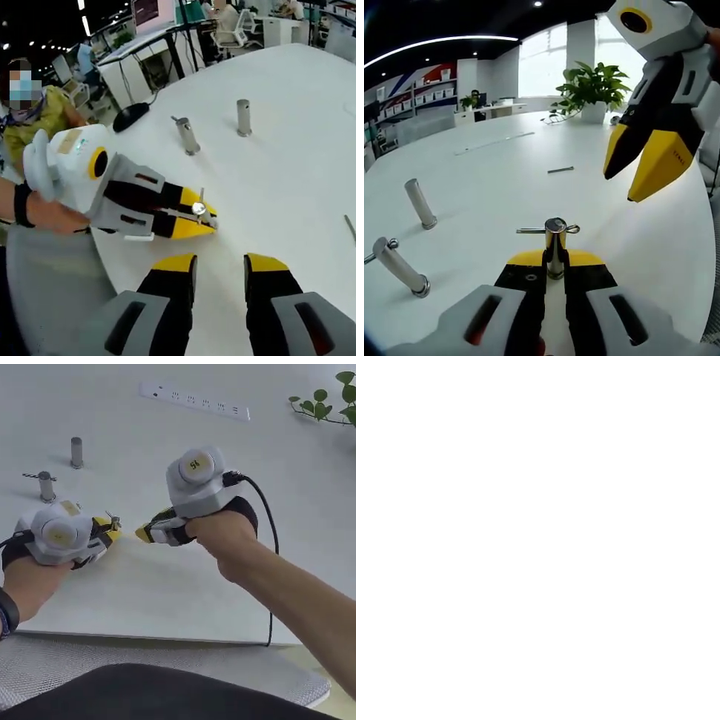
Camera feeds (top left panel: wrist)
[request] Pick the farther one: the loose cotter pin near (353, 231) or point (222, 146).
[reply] point (222, 146)
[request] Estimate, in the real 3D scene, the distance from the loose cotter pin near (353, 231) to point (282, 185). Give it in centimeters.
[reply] approx. 12.5 centimeters
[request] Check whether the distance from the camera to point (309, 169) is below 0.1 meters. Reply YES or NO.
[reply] NO
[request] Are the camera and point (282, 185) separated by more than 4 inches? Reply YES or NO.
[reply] YES
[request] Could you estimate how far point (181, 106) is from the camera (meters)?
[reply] approx. 0.381 meters
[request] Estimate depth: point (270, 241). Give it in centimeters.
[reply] approx. 16.7 centimeters
